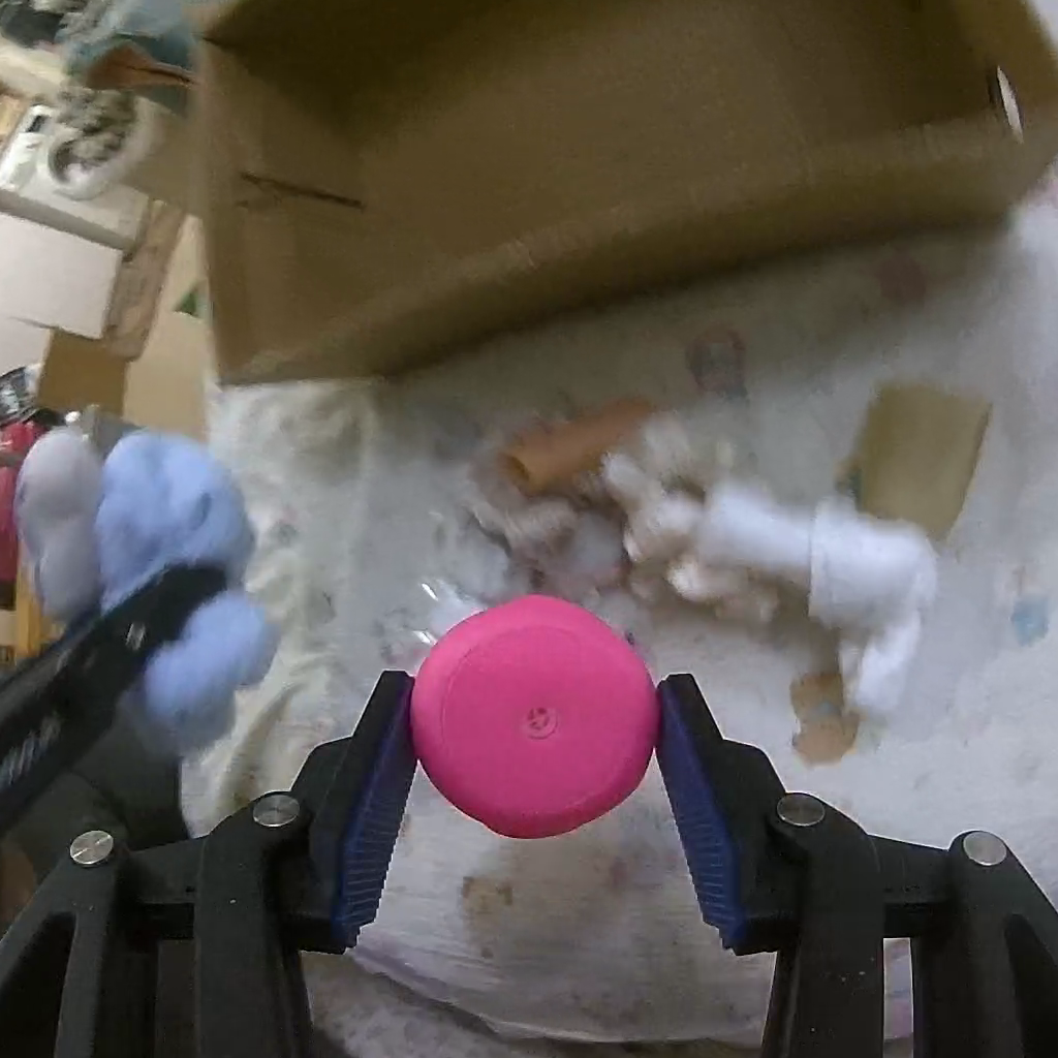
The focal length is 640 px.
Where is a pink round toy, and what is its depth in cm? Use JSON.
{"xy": [536, 711], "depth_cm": 10.5}
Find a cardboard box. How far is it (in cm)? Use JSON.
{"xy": [594, 58], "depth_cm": 21.6}
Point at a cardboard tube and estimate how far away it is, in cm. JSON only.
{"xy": [542, 460], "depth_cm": 19.4}
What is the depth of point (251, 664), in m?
0.17
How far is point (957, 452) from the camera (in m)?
0.14
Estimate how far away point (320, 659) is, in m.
0.28
